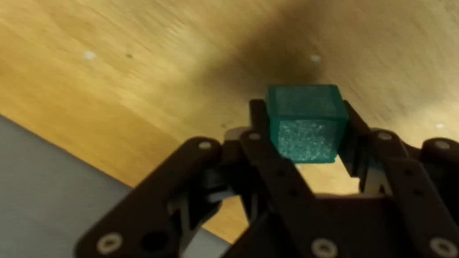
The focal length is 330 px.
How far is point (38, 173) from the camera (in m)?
0.238
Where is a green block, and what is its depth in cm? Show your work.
Pixel: (306, 139)
Edges: (307, 85), (308, 163)
Span in pixels = sqrt((308 - 307)**2 + (163 - 85)**2) = 78 px
Real span ~ 3.7 cm
Distance = focal length * real span / span in pixels = 330 * 3.7 / 78 = 15.7 cm
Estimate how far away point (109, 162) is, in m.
0.232
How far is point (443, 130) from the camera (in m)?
0.185
